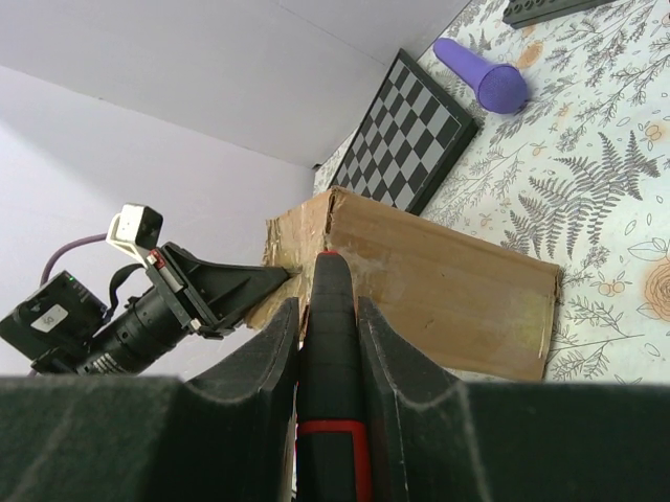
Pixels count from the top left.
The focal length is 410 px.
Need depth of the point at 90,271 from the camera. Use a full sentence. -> The z-distance from the camera to the point at 90,271 is 796 mm.
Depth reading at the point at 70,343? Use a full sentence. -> The depth of the point at 70,343 is 361 mm.
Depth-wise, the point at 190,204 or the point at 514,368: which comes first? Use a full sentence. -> Between the point at 190,204 and the point at 514,368, the one more in the foreground is the point at 514,368.
